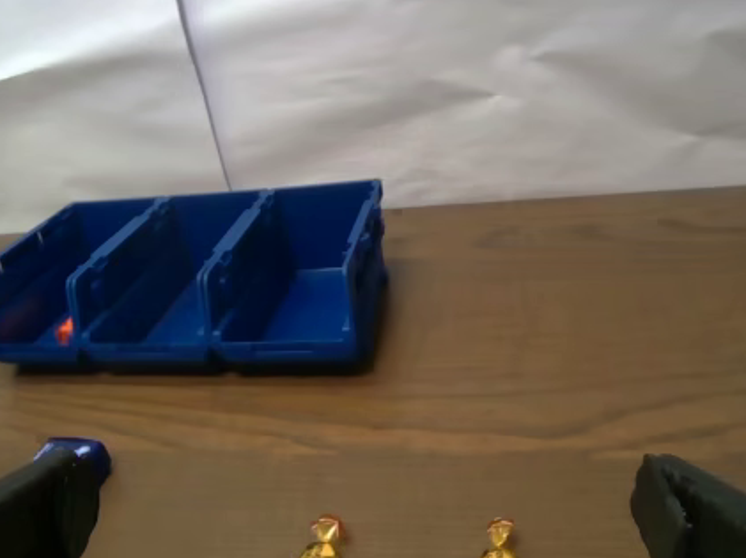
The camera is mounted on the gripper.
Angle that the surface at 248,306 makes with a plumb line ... 5 degrees
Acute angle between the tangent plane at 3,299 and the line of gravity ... 4 degrees
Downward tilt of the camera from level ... 30 degrees
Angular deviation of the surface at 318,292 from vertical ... 89 degrees
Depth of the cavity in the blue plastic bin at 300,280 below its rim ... 77 mm
